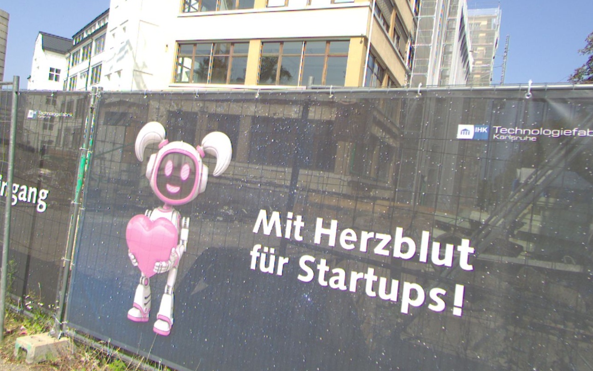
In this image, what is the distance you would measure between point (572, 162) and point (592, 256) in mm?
384

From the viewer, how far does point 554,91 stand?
7.05ft

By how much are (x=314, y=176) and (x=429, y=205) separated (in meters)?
0.63

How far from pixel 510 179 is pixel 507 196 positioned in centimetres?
8

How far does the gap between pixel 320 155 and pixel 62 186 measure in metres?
2.17

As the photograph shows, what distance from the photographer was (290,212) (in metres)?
2.64

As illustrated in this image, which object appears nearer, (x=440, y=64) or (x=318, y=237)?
(x=440, y=64)

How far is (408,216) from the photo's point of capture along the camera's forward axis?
2.34m

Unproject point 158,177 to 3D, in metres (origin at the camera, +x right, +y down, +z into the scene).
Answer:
(-0.95, -0.06, 3.04)

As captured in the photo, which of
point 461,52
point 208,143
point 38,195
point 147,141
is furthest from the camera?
point 38,195

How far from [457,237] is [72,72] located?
77510 millimetres

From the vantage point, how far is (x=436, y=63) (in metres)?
2.27

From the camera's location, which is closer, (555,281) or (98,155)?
(555,281)

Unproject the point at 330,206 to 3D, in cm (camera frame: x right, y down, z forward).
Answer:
(18, 11, 253)

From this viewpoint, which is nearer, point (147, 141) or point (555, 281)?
point (555, 281)

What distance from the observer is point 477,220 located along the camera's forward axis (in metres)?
2.22

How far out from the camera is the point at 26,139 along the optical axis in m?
3.73

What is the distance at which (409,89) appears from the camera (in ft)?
7.94

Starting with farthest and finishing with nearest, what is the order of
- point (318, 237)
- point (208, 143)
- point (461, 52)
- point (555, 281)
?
point (208, 143) → point (318, 237) → point (461, 52) → point (555, 281)

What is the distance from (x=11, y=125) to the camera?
380 centimetres

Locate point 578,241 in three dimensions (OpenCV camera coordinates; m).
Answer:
(1.17, 0.22, 2.04)

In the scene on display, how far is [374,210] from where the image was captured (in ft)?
7.96

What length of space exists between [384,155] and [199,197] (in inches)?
48.5
